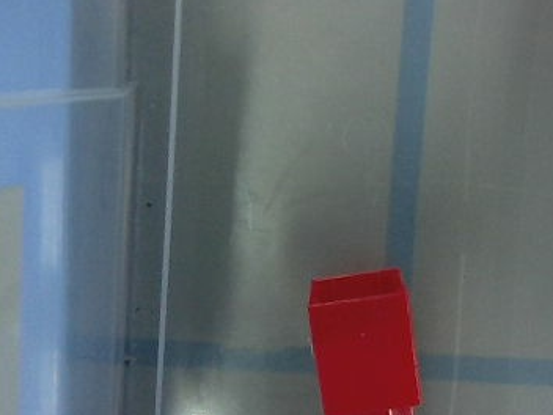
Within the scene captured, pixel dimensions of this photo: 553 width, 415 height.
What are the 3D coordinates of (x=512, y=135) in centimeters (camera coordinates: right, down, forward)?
(7.9, -2.4, 23.8)

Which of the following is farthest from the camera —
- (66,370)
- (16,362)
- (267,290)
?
(267,290)

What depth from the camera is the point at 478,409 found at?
0.254m

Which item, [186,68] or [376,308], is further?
[186,68]

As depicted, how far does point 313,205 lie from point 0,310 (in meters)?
0.102

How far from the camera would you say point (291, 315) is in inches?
9.97

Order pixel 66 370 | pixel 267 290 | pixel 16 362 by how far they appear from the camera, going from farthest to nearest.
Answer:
1. pixel 267 290
2. pixel 66 370
3. pixel 16 362

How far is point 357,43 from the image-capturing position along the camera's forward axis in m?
0.238

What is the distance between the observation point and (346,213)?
0.809 feet

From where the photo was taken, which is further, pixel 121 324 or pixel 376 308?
pixel 121 324

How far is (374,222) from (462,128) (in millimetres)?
44

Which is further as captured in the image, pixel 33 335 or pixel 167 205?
pixel 167 205

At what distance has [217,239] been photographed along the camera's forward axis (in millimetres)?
251

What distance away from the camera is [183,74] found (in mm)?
243

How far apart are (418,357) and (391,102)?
89 mm

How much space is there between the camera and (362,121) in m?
0.242

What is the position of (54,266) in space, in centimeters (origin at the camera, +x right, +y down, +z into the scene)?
(-6.4, 1.7, 22.0)

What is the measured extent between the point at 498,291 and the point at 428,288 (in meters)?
0.025

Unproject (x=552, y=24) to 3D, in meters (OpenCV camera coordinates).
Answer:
(0.091, -0.060, 0.232)

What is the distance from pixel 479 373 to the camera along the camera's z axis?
0.252 metres

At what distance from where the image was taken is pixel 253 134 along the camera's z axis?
0.803ft

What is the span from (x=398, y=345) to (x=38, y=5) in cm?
14.4
